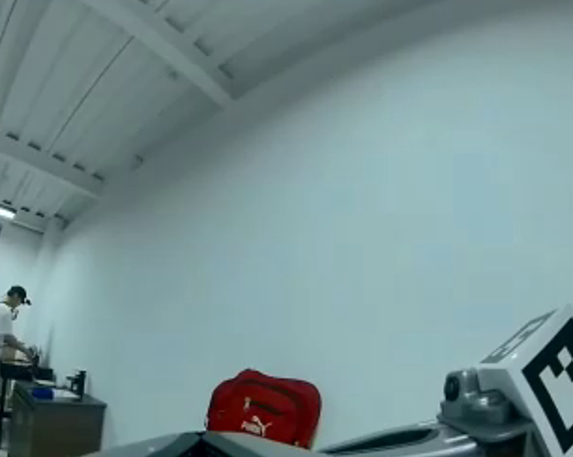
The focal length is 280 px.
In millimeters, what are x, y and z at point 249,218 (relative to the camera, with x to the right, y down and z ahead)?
(-172, -52, 1395)

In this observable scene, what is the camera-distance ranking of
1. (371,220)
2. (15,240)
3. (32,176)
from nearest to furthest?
(371,220) → (32,176) → (15,240)

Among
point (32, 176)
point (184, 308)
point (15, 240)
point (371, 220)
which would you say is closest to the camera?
point (371, 220)

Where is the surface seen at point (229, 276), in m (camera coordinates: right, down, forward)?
(-0.259, 0.219, 1.297)

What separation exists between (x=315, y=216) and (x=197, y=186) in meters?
0.862

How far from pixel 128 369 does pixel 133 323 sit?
30.0 centimetres

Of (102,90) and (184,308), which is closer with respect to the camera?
(184,308)

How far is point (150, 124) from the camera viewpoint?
7.238 ft

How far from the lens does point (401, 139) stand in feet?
3.900

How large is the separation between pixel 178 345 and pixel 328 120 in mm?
1320

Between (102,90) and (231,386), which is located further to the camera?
(102,90)

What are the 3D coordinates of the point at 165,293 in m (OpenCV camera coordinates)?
(-0.667, 0.351, 1.458)

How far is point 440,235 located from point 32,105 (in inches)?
111.05

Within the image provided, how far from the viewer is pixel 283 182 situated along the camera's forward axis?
1385 mm

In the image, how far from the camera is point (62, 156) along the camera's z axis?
7.507 feet

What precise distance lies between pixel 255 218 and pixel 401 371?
2.926 ft

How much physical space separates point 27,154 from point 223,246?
2.335 metres

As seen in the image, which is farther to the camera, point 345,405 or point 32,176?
point 32,176

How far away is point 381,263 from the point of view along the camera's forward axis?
1.014 meters

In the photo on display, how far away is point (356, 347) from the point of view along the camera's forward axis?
913 mm

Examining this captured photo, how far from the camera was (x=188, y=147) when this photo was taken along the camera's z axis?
78.95 inches

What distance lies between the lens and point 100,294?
1.838m

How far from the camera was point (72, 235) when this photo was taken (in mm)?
2743
